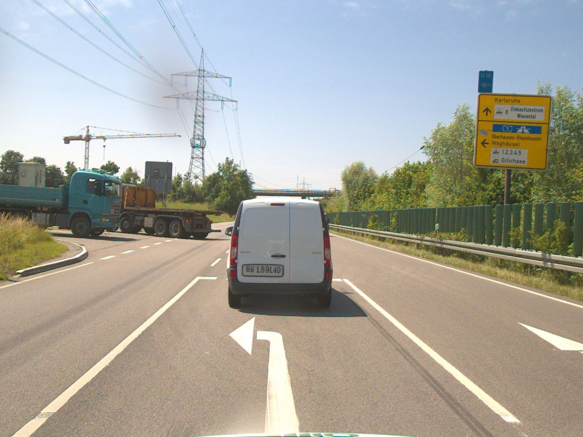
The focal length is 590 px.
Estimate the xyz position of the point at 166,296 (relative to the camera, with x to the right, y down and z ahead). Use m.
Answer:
(-2.30, 1.38, 10.81)

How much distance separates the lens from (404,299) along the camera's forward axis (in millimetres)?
10977

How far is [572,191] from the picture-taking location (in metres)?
20.8

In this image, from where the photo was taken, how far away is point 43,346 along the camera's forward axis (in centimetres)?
677

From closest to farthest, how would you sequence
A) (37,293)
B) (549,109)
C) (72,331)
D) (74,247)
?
(72,331) < (37,293) < (549,109) < (74,247)

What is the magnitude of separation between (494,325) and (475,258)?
11.7 metres

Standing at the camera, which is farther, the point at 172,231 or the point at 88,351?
the point at 172,231

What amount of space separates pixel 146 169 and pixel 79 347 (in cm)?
4487

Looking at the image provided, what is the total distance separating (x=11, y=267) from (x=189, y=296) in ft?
18.2

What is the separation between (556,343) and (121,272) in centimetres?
1099

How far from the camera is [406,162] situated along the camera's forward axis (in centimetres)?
4207

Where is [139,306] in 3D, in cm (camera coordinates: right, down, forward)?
(-252, 138, 967)

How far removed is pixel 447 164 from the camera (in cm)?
3283

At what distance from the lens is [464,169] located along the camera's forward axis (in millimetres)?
31501

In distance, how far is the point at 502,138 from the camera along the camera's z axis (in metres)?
20.9

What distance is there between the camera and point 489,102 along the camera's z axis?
21.0m

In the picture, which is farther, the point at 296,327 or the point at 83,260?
the point at 83,260

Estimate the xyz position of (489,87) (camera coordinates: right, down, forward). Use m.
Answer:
(7.04, -4.46, 21.07)

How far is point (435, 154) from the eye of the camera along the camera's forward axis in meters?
31.8

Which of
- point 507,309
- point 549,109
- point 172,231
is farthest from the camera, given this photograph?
point 172,231

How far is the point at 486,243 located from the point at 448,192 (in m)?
11.9

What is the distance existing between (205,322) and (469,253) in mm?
13865
